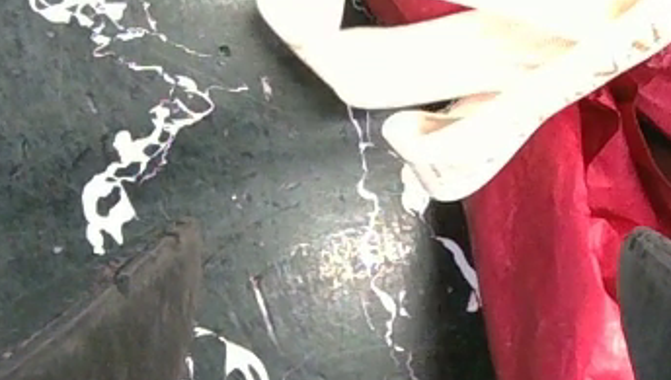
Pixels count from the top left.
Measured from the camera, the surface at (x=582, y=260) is 0.219 m away.
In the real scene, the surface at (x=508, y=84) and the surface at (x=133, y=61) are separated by 0.129 m, point to point.
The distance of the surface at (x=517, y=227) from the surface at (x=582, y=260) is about 0.029 m.
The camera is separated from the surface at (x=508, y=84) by 0.227 m.
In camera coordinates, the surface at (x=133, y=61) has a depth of 0.286 m.
